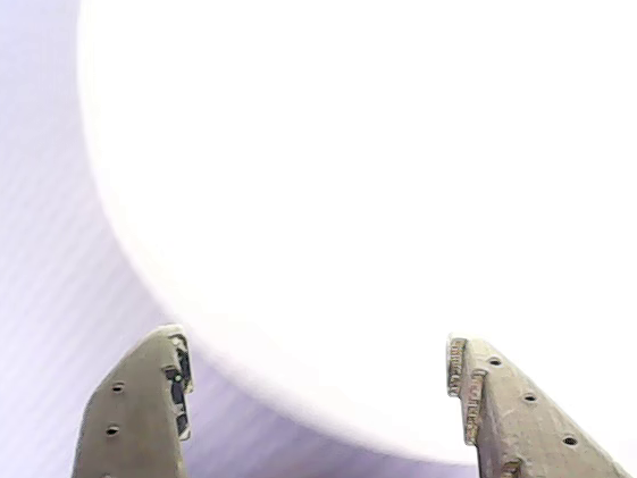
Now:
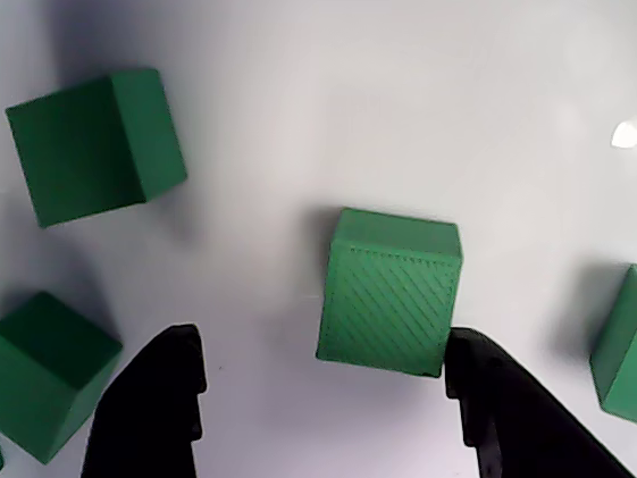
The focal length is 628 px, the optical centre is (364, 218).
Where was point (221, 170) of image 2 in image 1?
out of view
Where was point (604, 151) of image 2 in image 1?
out of view
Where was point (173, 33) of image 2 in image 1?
out of view
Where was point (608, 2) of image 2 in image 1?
out of view
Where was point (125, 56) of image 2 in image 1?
out of view
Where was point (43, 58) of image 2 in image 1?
out of view
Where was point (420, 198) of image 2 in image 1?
out of view
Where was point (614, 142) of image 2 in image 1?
out of view
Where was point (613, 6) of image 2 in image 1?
out of view
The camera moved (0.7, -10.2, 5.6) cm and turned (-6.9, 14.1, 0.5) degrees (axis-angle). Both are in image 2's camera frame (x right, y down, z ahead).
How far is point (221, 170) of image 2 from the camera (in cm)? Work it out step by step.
Same point in image 1: out of view, so can't triangulate
Depth ≈ 10.7 cm
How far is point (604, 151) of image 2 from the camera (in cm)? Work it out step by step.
Same point in image 1: out of view, so can't triangulate
Depth ≈ 10.0 cm
